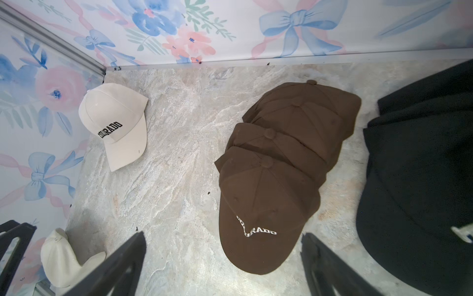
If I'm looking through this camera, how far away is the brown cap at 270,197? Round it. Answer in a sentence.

The camera sees the brown cap at 270,197 at a depth of 22 centimetres.

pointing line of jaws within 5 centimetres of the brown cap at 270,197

No

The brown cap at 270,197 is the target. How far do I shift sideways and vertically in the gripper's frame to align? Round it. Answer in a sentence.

The gripper should go 6 centimetres to the right and 6 centimetres down.

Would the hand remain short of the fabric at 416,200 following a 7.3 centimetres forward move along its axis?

Yes

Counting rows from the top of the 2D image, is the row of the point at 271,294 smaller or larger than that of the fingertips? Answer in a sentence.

The row number is larger for the point at 271,294.

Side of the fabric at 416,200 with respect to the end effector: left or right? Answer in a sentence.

Relative to the end effector, the fabric at 416,200 falls on the right.

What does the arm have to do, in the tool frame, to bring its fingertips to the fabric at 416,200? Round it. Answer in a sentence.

The gripper should go 27 centimetres to the right, 8 centimetres down and 12 centimetres forward.

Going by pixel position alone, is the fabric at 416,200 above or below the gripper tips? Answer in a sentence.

The fabric at 416,200 appears above the gripper tips in the camera image.

